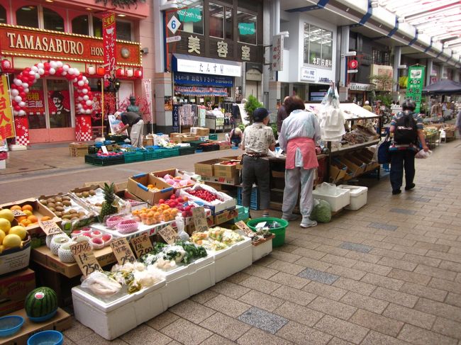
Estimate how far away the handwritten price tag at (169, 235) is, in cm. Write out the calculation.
Opposite edges: (162, 228), (174, 243)
True size: about 21.1 cm
Size in pixels = sqrt((174 - 162)^2 + (243 - 228)^2) = 19 px
Focal length: about 390 px
Depth = focal length * true size / size in pixels = 390 * 21.1 / 19 = 433.1 cm
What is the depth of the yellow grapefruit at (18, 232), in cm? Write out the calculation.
Opposite edges: (10, 227), (26, 235)
True size: about 16.4 cm
Size in pixels = sqrt((26 - 10)^2 + (235 - 227)^2) = 18 px
Depth = focal length * true size / size in pixels = 390 * 16.4 / 18 = 355.3 cm
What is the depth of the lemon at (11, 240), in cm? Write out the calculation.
Opposite edges: (2, 241), (22, 241)
True size: about 16.9 cm
Size in pixels = 22 - 2 = 20 px
Depth = focal length * true size / size in pixels = 390 * 16.9 / 20 = 329.5 cm
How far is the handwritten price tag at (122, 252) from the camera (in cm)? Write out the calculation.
Opposite edges: (117, 238), (127, 262)
True size: about 25.0 cm
Size in pixels = sqrt((127 - 117)^2 + (262 - 238)^2) = 26 px
Depth = focal length * true size / size in pixels = 390 * 25.0 / 26 = 375.0 cm
